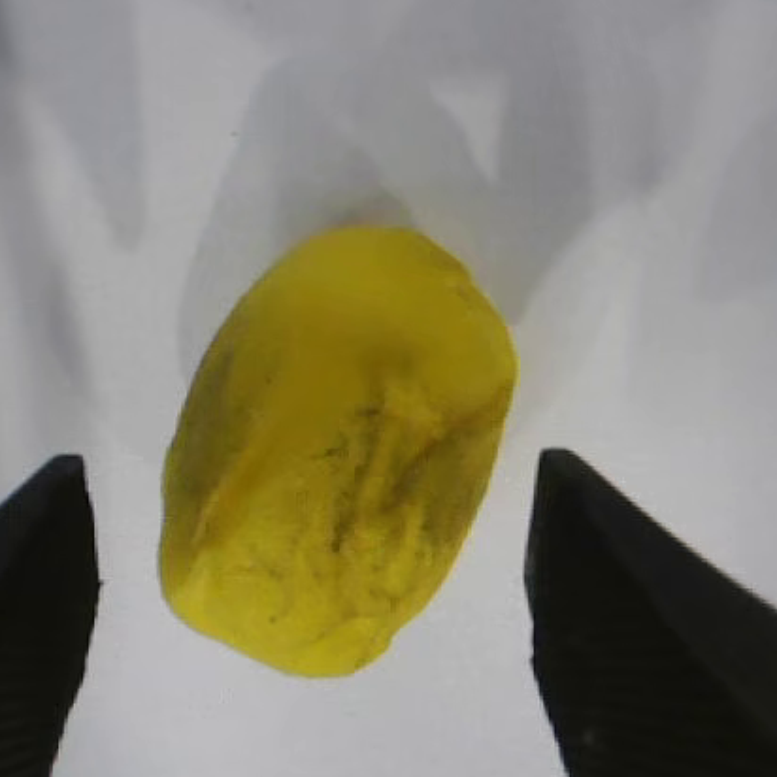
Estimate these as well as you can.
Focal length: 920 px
The sideways and vertical offset from the gripper's axis to the lemon is 0.5 centimetres right and 0.6 centimetres up.
Along where the gripper points, the separation between its tips and the lemon is 0.7 centimetres.
